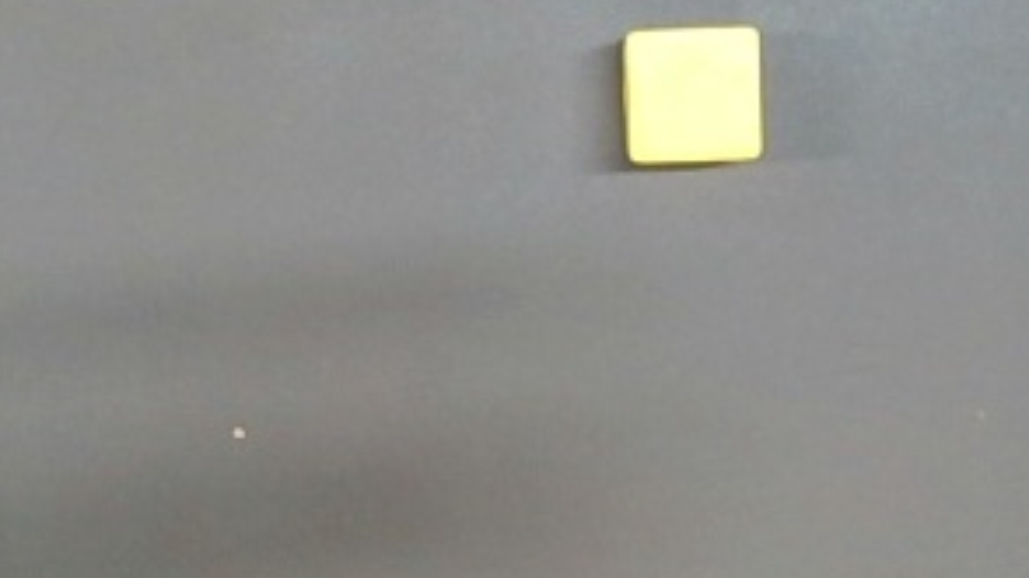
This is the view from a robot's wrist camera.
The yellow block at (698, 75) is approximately 2.0 inches in width.
